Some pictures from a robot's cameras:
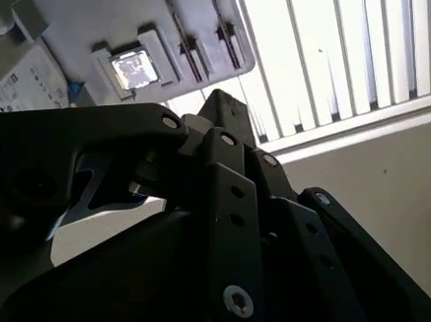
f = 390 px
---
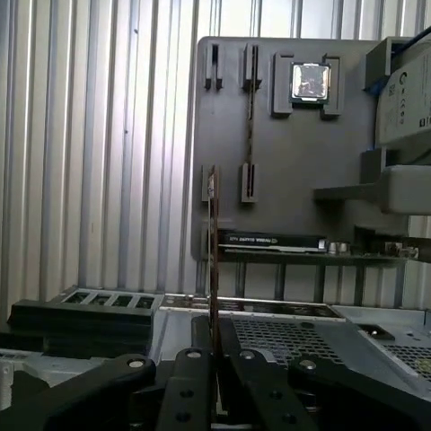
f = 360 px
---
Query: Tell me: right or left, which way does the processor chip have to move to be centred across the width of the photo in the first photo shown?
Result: right
